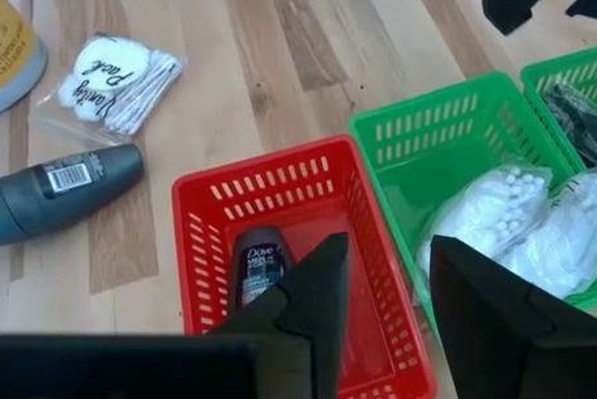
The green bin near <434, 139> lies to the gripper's right.
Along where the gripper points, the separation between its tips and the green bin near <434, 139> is twenty centimetres.
